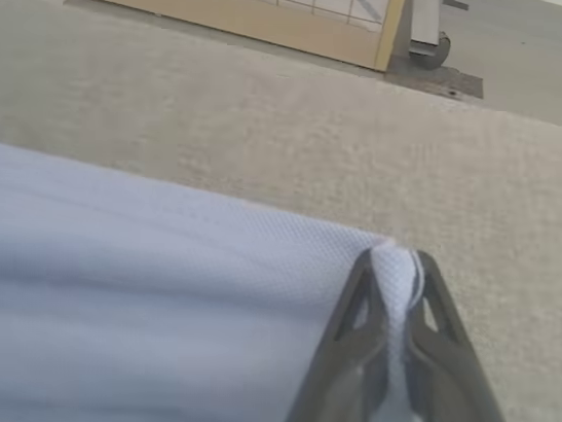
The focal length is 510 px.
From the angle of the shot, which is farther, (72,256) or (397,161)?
(397,161)

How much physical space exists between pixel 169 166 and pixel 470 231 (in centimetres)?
10.0

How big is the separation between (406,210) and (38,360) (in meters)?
0.110

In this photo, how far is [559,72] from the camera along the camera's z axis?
2.593 feet

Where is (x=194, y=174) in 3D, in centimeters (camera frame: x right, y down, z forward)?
(-2.6, -1.1, 16.7)

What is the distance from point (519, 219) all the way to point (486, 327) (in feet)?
0.158

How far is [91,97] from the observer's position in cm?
18.6

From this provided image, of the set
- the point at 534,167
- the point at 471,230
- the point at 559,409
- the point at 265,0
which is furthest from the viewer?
the point at 265,0

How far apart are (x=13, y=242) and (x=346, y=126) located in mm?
111

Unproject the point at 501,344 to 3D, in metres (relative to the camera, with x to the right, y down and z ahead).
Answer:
(0.063, 0.038, 0.137)

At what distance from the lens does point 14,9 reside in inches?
8.52

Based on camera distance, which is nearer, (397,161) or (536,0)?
(397,161)

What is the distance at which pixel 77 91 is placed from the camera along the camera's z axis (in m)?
0.187

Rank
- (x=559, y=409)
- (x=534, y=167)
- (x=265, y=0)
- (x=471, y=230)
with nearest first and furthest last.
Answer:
(x=559, y=409)
(x=471, y=230)
(x=534, y=167)
(x=265, y=0)

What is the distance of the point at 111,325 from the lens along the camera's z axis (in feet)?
0.442

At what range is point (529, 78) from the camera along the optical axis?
77.7cm

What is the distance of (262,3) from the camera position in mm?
709

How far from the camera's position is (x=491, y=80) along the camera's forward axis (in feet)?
2.519

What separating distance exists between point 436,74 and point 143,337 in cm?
72.3

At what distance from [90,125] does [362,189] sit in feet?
0.296

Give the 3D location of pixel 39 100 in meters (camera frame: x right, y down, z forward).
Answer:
(-0.078, -0.036, 0.182)

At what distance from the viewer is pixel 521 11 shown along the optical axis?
80.8cm
